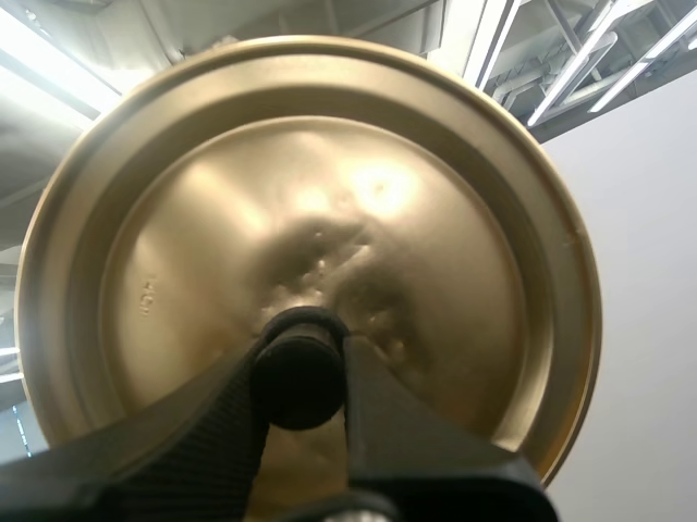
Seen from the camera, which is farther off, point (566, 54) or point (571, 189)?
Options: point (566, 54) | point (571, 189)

point (566, 54)

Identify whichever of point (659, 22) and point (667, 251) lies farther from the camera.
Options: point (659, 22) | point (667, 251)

point (659, 22)

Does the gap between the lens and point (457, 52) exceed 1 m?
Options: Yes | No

Yes

